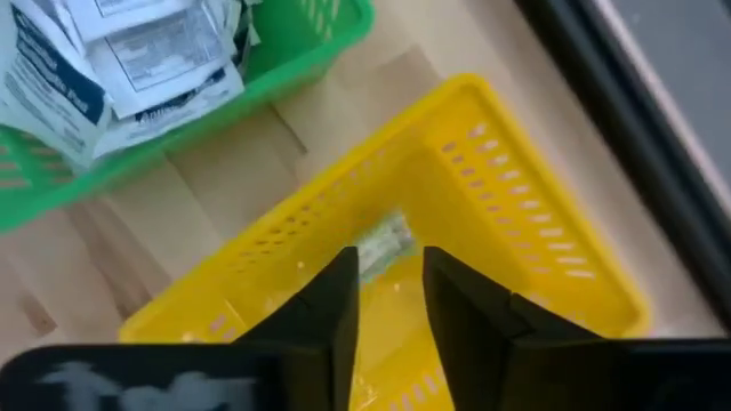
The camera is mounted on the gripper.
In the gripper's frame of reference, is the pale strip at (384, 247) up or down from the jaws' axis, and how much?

down by 2cm

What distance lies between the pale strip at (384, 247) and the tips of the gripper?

6cm

